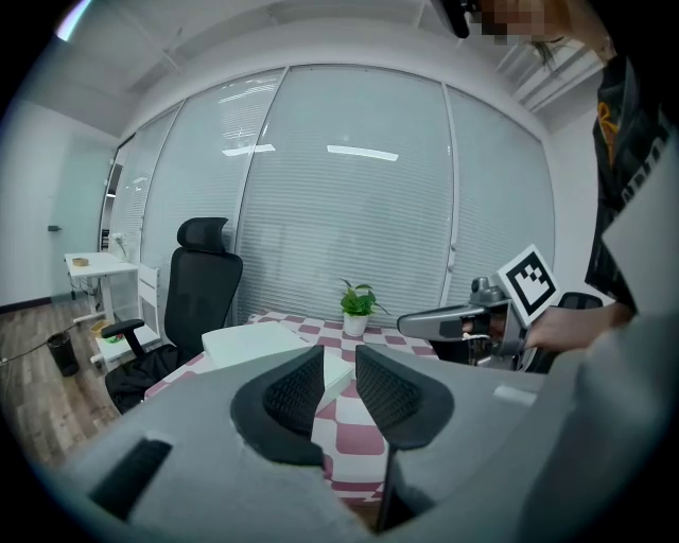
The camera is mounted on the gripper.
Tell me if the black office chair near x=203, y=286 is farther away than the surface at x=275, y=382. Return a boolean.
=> True
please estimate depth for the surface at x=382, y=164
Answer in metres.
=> Approximately 0.692 m.
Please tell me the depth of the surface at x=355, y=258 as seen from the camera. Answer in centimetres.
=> About 73.1 cm from the camera.
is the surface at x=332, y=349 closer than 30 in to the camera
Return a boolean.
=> True
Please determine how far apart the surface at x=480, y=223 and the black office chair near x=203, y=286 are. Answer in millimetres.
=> Roughly 1436 mm.
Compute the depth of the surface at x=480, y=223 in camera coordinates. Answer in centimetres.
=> Looks like 67.9 cm.
